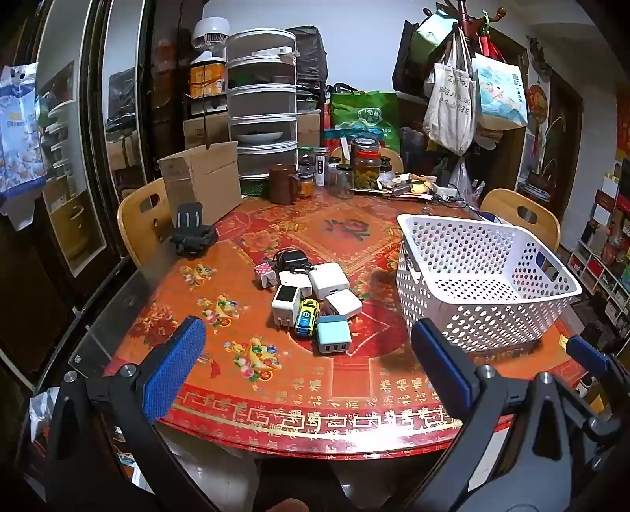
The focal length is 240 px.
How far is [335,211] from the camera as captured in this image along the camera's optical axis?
70.6cm

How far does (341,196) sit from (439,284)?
1.595 feet

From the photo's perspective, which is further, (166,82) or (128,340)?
(166,82)

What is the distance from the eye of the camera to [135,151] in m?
1.18

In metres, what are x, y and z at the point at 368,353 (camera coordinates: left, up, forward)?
(-0.083, -0.143, 0.303)

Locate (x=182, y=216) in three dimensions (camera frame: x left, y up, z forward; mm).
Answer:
(285, 73, 498)

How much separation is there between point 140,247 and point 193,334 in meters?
0.63

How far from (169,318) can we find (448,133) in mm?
1174

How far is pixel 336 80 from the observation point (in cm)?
129.6

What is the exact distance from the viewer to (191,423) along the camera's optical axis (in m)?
0.20

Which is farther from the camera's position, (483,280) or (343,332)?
(483,280)

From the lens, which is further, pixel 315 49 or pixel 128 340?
pixel 315 49

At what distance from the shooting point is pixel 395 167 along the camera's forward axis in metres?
1.18

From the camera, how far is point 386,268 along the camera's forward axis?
18.38 inches

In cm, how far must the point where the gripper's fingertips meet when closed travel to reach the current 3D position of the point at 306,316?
20.7

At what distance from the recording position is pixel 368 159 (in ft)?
2.58

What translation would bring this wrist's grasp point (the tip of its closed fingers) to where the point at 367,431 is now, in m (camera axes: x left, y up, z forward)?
(-0.067, -0.169, 0.078)

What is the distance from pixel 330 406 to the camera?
0.24m

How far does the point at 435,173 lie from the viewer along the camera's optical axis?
1125 millimetres

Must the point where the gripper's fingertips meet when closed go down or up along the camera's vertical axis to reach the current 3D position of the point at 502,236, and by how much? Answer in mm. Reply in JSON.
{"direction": "up", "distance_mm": 57}

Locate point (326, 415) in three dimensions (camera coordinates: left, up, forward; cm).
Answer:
(-2.1, -19.1, 22.9)

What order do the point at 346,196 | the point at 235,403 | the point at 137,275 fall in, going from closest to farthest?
the point at 235,403
the point at 137,275
the point at 346,196

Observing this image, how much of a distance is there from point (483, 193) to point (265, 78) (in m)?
1.14

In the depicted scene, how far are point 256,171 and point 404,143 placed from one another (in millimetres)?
949

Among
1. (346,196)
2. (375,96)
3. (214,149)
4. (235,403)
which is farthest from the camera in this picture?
(375,96)

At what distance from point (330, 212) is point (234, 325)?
45.4cm

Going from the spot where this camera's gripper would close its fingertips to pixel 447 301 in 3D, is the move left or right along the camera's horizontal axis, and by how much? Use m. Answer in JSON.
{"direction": "right", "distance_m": 0.137}
